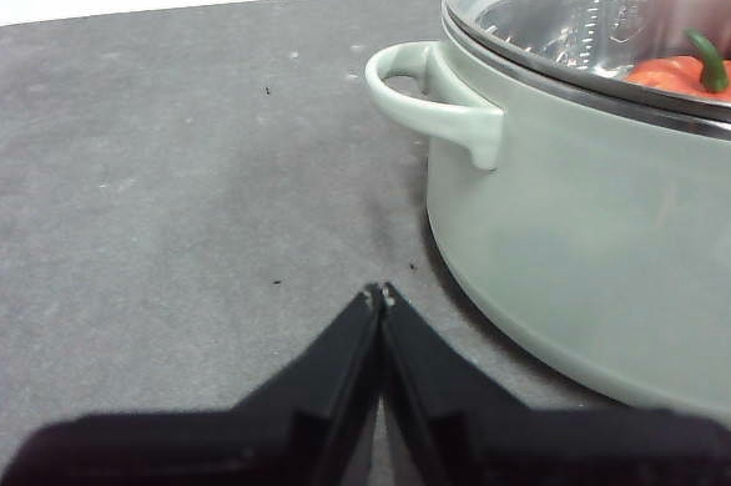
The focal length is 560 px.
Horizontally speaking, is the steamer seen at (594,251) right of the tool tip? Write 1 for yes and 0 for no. 1
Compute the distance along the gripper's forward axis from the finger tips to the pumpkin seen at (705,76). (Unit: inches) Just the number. 5.0
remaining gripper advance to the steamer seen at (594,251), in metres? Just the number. 0.053
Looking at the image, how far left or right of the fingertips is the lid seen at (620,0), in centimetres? 13.7 to the right
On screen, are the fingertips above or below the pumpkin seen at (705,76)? below
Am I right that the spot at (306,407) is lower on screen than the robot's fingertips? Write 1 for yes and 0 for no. 1
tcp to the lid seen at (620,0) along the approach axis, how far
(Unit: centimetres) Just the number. 22.4
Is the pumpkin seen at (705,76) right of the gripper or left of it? right
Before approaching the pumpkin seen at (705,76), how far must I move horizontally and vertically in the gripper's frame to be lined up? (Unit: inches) 5.4 to the right / 1.2 up
